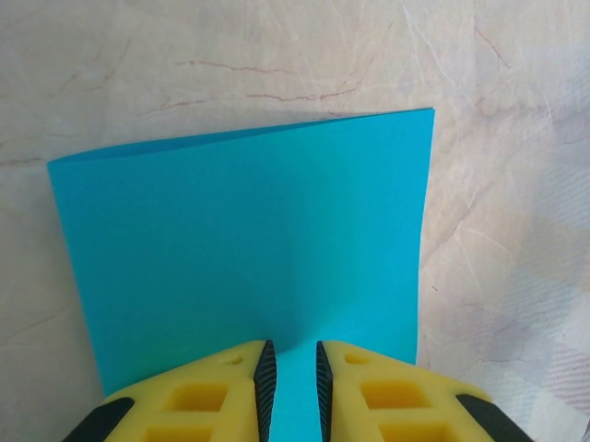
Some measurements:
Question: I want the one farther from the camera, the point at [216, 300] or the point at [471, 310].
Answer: point at [471, 310]

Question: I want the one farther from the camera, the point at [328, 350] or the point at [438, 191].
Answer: point at [438, 191]

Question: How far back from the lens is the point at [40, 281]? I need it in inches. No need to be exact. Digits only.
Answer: 2

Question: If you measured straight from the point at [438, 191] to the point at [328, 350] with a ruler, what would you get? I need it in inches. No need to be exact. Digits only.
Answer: 3

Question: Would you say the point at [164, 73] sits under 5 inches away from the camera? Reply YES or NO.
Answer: YES.

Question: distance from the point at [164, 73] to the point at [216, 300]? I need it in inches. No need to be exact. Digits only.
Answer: 2

